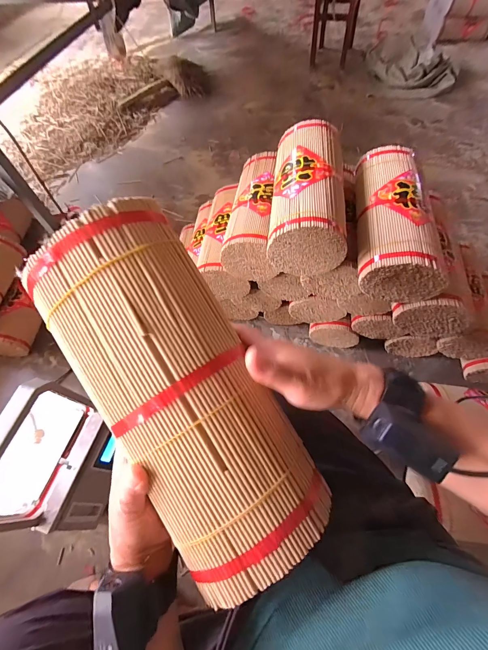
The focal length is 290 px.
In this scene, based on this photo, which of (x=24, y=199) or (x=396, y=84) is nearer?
(x=24, y=199)

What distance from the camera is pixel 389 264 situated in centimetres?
47.5

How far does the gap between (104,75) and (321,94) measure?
4.614 ft

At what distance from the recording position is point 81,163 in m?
1.507

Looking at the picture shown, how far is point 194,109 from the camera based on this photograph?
176.7 cm

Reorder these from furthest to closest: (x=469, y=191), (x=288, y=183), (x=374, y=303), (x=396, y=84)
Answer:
1. (x=396, y=84)
2. (x=469, y=191)
3. (x=374, y=303)
4. (x=288, y=183)

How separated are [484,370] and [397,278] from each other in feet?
1.799

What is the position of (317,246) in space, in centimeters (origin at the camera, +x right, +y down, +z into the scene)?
(12.9, -13.7, 50.5)

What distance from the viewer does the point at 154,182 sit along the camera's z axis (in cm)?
144.5

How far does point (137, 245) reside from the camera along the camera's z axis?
0.234m

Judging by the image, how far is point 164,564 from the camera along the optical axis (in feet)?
0.910

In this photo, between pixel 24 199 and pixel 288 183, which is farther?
pixel 24 199

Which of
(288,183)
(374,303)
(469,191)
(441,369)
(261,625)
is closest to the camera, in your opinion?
(261,625)

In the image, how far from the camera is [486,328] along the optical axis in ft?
2.476

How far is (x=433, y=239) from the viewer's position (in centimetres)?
50.2

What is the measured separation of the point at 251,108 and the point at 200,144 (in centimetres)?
45.6

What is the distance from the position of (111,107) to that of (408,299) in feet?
6.398

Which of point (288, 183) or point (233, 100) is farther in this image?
point (233, 100)

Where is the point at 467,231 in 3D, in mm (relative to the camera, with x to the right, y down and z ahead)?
(929, -391, 1205)

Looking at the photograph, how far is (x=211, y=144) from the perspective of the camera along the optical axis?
149.8 centimetres

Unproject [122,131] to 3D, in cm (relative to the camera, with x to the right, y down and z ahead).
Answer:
(-67.6, -108.1, 161.7)

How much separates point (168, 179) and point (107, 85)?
3.140 feet

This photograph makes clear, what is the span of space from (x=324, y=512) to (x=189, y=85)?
2322 mm
